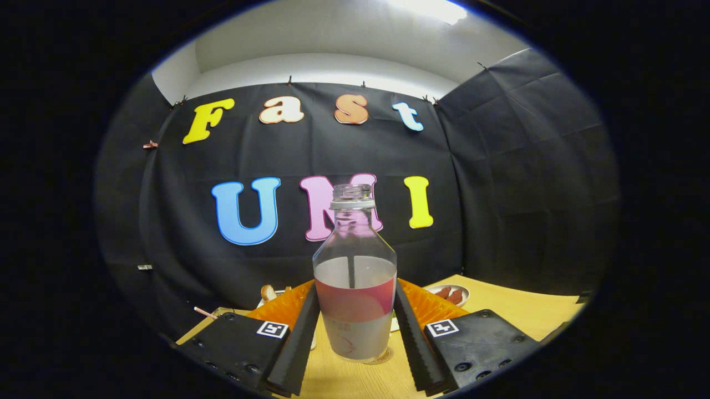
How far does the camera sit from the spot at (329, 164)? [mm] 774 mm
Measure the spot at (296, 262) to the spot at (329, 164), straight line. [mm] 491 mm
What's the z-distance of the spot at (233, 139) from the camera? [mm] 631 mm
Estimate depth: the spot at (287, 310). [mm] 91 mm
